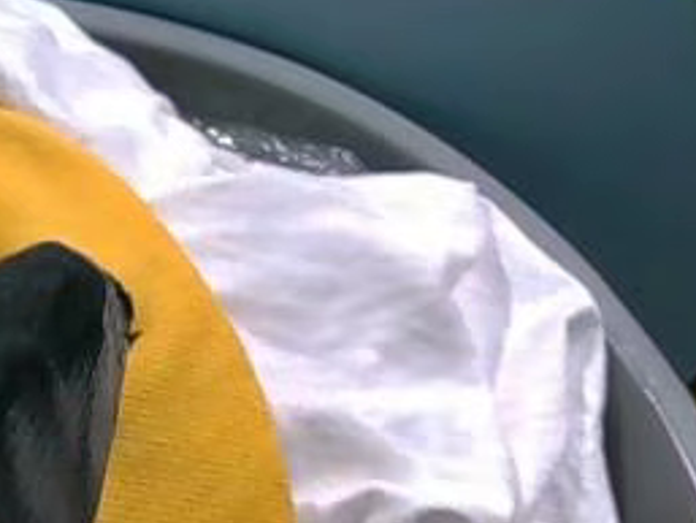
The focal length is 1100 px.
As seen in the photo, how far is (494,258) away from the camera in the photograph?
8.83 inches

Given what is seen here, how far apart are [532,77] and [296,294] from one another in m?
0.11

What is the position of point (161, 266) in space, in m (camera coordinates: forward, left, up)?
(0.173, 0.030, -0.001)

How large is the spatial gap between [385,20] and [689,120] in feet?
0.27

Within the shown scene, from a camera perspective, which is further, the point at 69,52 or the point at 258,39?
the point at 258,39

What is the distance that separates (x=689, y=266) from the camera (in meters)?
0.31

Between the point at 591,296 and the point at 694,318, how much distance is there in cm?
10.0

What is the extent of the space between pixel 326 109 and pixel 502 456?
10.1cm

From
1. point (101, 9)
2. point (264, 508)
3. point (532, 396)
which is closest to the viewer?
point (264, 508)

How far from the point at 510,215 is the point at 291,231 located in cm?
6.5

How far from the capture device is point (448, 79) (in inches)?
10.92

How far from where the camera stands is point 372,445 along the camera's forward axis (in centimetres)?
18.1

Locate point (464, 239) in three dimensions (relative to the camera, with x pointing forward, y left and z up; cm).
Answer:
(22.4, -2.4, 0.4)

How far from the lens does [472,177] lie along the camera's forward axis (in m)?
0.26

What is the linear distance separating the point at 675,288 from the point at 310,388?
0.17m

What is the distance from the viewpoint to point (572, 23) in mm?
266

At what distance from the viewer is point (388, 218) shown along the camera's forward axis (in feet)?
0.72

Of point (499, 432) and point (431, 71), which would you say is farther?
point (431, 71)

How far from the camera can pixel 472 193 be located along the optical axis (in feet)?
0.76

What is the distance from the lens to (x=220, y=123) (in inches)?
10.13

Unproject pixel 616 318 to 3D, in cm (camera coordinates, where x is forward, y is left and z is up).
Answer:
(24.3, -6.1, -1.3)

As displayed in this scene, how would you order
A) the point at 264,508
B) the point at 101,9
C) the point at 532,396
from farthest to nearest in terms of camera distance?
1. the point at 101,9
2. the point at 532,396
3. the point at 264,508

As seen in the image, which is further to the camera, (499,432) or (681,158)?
(681,158)
